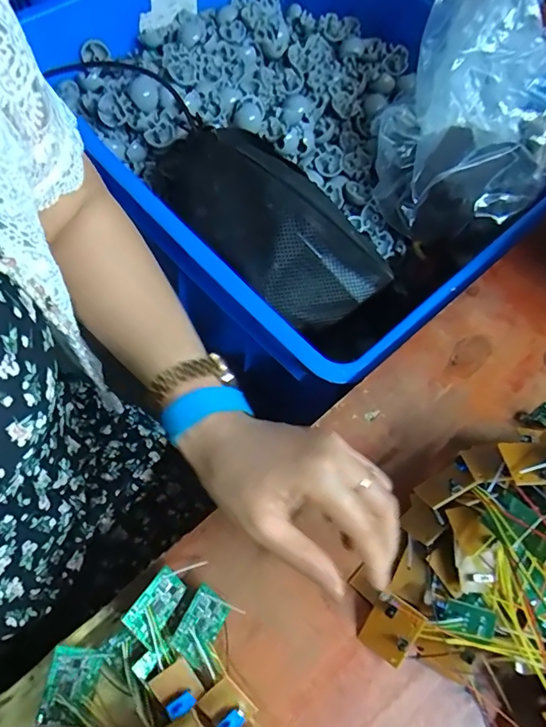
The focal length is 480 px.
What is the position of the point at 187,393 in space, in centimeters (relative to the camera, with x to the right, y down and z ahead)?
(-5.4, 2.0, 30.0)

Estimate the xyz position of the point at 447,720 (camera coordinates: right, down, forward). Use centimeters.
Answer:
(11.6, 23.8, 30.8)

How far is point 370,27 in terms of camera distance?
0.808 meters

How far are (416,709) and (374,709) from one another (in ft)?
0.097

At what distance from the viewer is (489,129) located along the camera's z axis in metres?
0.593

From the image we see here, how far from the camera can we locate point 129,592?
321mm

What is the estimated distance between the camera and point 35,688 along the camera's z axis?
28.8cm

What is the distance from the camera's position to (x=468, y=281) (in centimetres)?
48.5

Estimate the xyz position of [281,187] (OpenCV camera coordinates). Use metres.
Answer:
(0.008, -0.171, 0.485)

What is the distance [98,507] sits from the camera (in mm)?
400

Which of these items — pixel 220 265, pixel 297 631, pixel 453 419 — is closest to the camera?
pixel 297 631

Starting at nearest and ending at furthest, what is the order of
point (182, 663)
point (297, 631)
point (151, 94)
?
point (182, 663) < point (297, 631) < point (151, 94)

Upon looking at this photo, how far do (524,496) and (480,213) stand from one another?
0.364 metres

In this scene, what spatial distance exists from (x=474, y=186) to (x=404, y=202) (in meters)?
0.075

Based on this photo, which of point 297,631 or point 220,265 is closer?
point 297,631

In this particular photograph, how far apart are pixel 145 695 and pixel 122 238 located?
0.306 m

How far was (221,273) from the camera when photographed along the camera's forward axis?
45.6 cm

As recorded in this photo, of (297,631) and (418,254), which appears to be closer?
(297,631)

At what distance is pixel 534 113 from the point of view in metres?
0.601

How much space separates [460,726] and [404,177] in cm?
53.4

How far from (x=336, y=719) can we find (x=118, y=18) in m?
2.242

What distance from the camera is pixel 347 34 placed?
2.572 ft

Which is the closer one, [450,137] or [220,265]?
[220,265]
